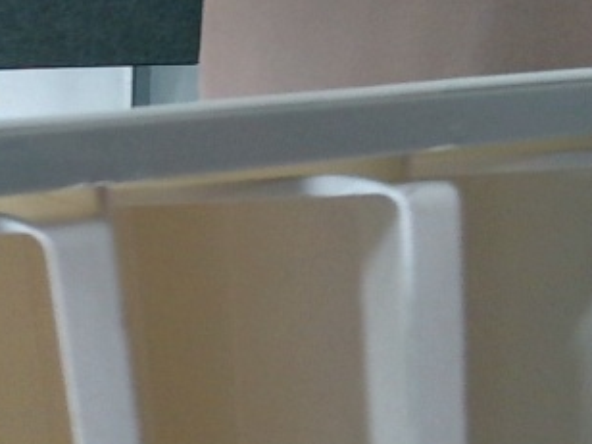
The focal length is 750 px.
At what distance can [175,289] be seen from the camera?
0.241 metres

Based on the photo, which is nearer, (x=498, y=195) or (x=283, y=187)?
(x=283, y=187)

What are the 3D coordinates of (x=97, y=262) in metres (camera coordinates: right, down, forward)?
(-0.036, 0.007, 0.130)

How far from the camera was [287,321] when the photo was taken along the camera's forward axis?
9.60 inches

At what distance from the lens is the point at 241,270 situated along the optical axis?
24.5 cm

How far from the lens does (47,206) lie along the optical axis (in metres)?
0.126

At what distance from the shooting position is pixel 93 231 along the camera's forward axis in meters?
0.130

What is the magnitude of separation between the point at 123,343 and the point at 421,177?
6.5 centimetres

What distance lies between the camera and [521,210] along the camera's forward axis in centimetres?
17.9

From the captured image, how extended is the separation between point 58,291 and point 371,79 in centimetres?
25.4

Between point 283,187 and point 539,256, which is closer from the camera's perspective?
point 283,187

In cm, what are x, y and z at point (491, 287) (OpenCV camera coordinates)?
(4.4, 1.6, 18.0)

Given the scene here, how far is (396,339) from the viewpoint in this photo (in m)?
0.151

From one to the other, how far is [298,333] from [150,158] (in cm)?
12.7

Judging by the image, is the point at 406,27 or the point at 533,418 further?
the point at 406,27

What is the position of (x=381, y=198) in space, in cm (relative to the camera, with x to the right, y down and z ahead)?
(1.6, -0.4, 15.0)

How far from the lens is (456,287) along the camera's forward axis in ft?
0.488

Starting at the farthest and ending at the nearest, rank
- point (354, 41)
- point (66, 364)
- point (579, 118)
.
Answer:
point (354, 41) > point (579, 118) > point (66, 364)

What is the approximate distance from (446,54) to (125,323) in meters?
0.210

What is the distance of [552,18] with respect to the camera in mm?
255

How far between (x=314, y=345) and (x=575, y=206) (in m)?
0.089

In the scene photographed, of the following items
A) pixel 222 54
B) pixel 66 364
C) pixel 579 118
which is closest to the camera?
pixel 66 364
